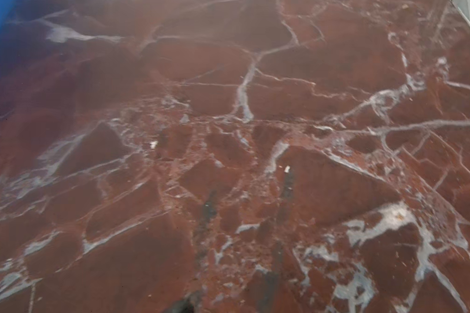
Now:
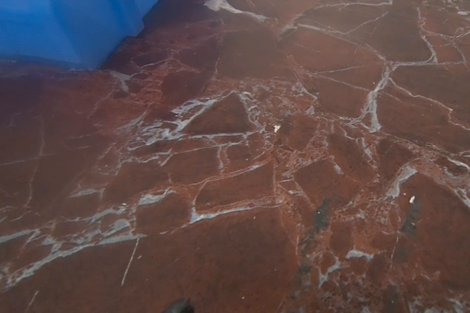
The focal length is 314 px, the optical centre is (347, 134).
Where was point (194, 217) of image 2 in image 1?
[87, 247]
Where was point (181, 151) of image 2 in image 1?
[58, 193]
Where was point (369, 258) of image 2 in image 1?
[256, 226]
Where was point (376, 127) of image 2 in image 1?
[249, 117]
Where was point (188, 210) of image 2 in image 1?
[80, 243]
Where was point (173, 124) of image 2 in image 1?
[42, 171]
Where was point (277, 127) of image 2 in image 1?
[154, 143]
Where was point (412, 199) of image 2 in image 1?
[287, 169]
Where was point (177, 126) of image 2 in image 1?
[48, 171]
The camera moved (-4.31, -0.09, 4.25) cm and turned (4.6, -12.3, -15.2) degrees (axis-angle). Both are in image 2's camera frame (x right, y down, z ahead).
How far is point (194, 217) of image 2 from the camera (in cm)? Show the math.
In image 1: (87, 247)
Lens distortion: small, but non-square pixels can throw off triangulation
Depth by eye ≈ 17.4 cm
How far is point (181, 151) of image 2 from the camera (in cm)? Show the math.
In image 1: (58, 193)
Lens distortion: small
Without the rotation = (58, 193) rotated by (-4.6, 12.3, 15.2) degrees = (154, 149)
Disparity in x = 154 − 181 = -27 px
Pixels from centre = 154 − 347 = -193 px
Depth = (focal length × move right − pixels from centre × move ahead) / disparity = (314 × (-4.31) − (-193) × 4.25) / (-27) = (-1353.34 − (-820.25)) / (-27) = -533.09 / (-27) = 19.7 cm
